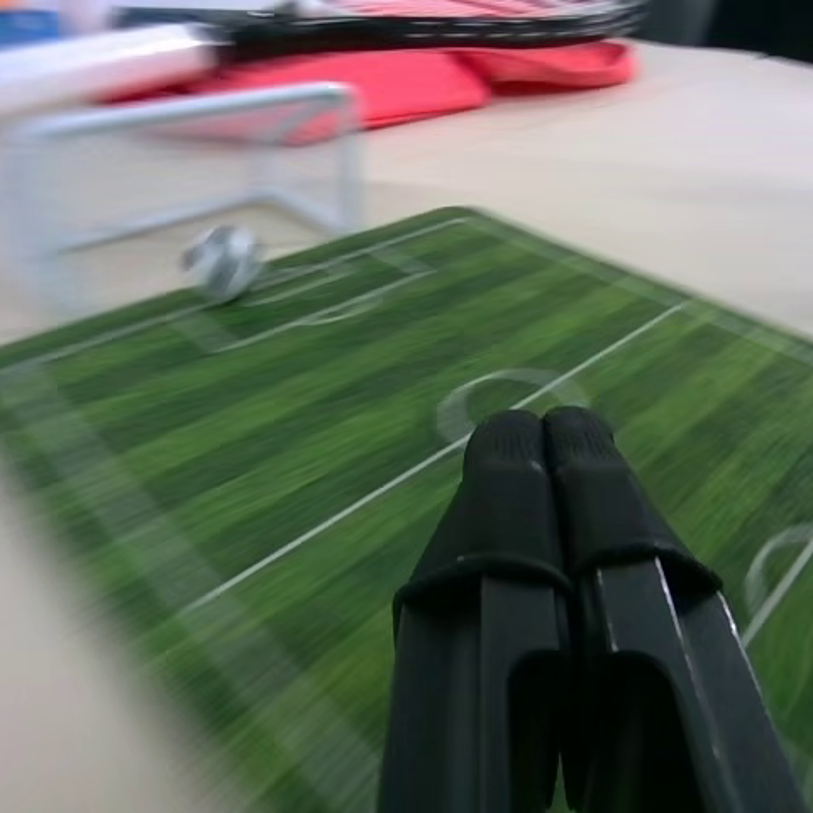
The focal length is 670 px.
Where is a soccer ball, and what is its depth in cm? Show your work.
Position in the image: (222, 263)
Opposite edges: (198, 286), (254, 235)
Apparent size = sqrt((254 - 198)^2 + (286 - 235)^2) = 76 px
Real size: about 2.4 cm
Distance = focal length * real size / apparent size = 670 * 2.4 / 76 = 21.2 cm
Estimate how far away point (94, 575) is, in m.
0.12
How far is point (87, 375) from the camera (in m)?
0.17
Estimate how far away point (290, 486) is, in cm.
14.4
